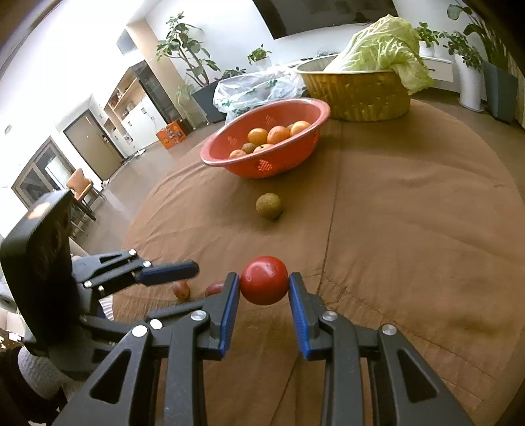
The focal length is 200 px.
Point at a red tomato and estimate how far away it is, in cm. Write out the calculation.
Position in the image: (265, 277)
Endpoints: (240, 280), (287, 280)
Span in the image = 287 - 240 = 47 px
Real span ≈ 2.8 cm
Depth = focal length × real span / span in the image = 200 × 2.8 / 47 = 11.9 cm
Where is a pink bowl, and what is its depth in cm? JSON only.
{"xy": [285, 156], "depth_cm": 21.7}
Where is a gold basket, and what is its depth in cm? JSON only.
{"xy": [356, 95], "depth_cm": 23.7}
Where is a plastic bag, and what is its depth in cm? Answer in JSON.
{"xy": [241, 93], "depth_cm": 32.2}
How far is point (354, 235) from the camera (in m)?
0.162
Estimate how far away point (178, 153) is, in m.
2.462
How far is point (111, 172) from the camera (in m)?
3.888
